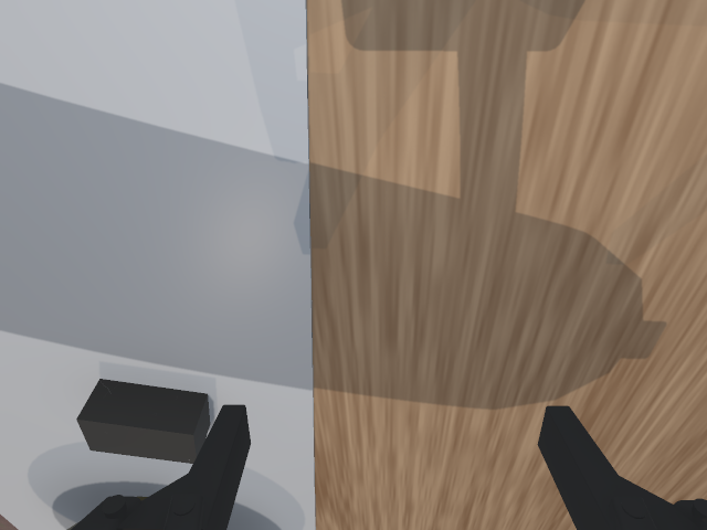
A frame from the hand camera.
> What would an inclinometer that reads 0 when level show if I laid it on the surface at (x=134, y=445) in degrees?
0
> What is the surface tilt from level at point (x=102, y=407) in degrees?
90
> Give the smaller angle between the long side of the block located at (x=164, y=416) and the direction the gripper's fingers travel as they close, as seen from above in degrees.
10
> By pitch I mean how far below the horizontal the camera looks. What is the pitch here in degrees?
49
